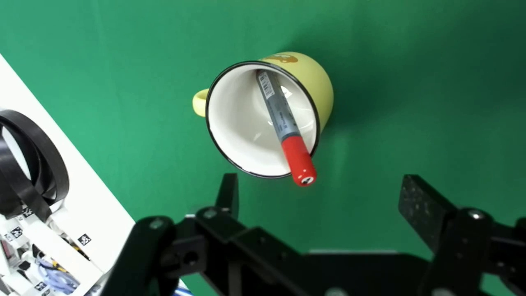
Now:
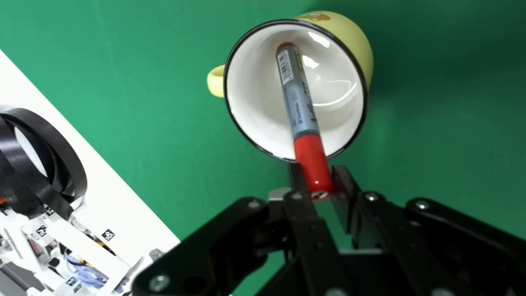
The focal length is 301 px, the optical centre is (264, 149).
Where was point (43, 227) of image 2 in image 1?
[18, 229]
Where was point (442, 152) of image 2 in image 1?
[389, 177]
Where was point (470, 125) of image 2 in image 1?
[411, 155]
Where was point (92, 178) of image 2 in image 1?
[75, 182]
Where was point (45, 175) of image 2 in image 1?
[28, 176]
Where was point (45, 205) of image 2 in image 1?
[24, 206]
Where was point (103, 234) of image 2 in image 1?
[79, 238]
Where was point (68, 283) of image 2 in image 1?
[36, 287]
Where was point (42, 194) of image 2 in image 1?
[23, 195]
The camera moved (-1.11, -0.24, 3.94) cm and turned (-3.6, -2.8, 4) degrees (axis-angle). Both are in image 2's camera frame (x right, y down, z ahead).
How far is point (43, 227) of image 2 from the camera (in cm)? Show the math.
Match in image 1: (18, 229)
Lens distortion: small
Corrected for the turn = (18, 229) rotated by (3.6, 2.8, -4) degrees = (50, 222)
Shift in x = 50 - 43 = 7 px, too small to triangulate
Depth by eye ≈ 69.9 cm
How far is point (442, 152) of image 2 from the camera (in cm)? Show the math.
Match in image 1: (389, 177)
Lens distortion: small
Corrected for the turn = (389, 177) rotated by (3.6, 2.8, -4) degrees = (407, 149)
Shift in x = 407 - 442 = -35 px
Pixels from centre = 407 - 264 = 143 px
Depth = (focal length * move right - pixels from centre * move ahead) / shift = (301 * (-1.11) - 143 * 3.94) / (-35) = (-334.11 - 563.42) / (-35) = -897.53 / (-35) = 25.6 cm
